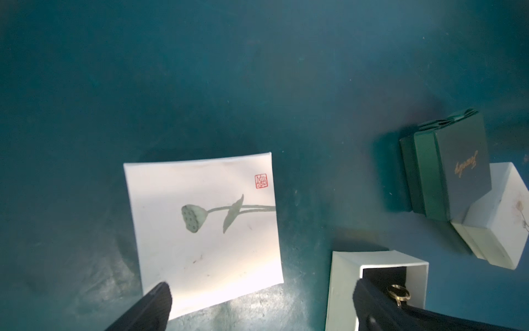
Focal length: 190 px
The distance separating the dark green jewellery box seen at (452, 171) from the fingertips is 0.205 metres.
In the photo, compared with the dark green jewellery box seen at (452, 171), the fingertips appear lower.
